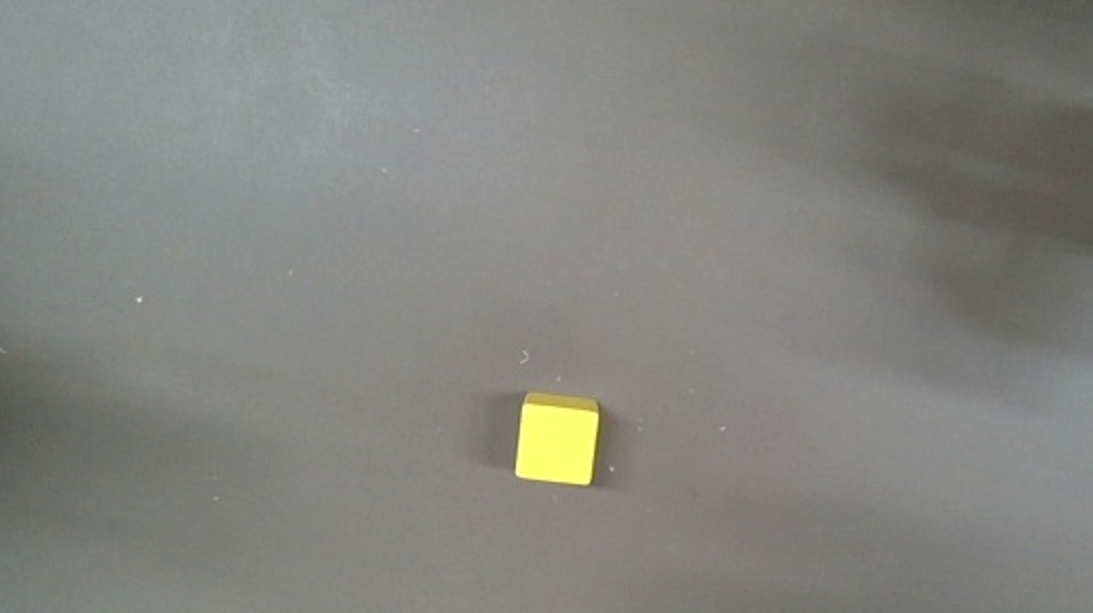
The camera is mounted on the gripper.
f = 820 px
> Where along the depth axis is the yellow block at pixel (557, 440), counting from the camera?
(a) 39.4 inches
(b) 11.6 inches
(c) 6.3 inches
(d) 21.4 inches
d
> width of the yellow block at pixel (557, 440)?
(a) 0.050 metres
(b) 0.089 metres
a
